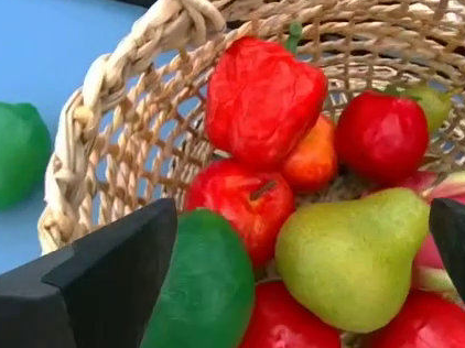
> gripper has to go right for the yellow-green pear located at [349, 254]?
Yes
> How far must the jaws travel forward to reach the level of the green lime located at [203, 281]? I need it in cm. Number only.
4.7
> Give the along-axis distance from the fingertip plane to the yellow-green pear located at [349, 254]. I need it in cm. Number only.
6.6
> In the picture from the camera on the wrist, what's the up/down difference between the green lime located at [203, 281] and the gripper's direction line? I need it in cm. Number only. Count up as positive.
-6.4
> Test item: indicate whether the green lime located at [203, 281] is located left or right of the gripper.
left
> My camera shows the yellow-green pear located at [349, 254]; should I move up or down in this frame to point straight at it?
down
